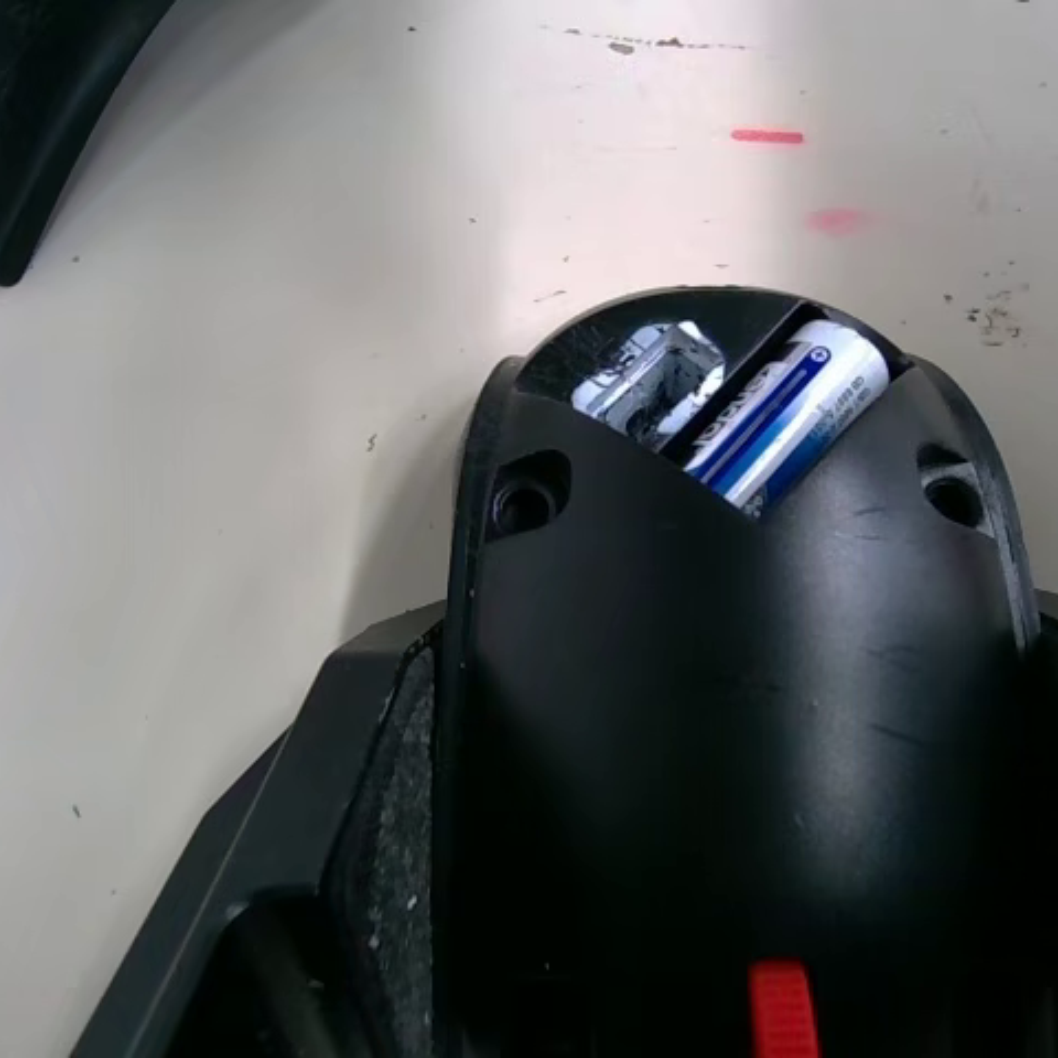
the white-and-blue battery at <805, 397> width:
1.1 cm
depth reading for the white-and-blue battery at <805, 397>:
9.1 cm
